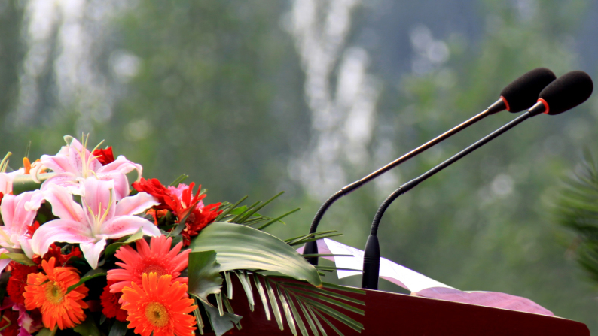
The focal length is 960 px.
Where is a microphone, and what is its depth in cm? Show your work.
Pixel: (507, 100)
Edges: (303, 250), (551, 72)
Apparent span = sqrt((551 - 303)^2 + (250 - 72)^2) = 305 px
Actual span: about 42.0 cm
Distance from the camera = focal length * actual span / apparent span = 960 * 42.0 / 305 = 132.2 cm
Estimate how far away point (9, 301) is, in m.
0.998
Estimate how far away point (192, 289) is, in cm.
91.2
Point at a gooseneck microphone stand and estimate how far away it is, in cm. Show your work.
Pixel: (385, 169)
Edges: (303, 249), (501, 98)
Apparent span = sqrt((501 - 303)^2 + (249 - 98)^2) = 249 px
Actual span: about 31.8 cm
Distance from the camera = focal length * actual span / apparent span = 960 * 31.8 / 249 = 122.6 cm
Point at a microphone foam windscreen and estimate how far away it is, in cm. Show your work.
Pixel: (526, 89)
Edges: (507, 104), (550, 71)
Apparent span = sqrt((550 - 507)^2 + (104 - 71)^2) = 54 px
Actual span: about 7.6 cm
Distance from the camera = focal length * actual span / apparent span = 960 * 7.6 / 54 = 135.1 cm
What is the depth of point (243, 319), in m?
0.933
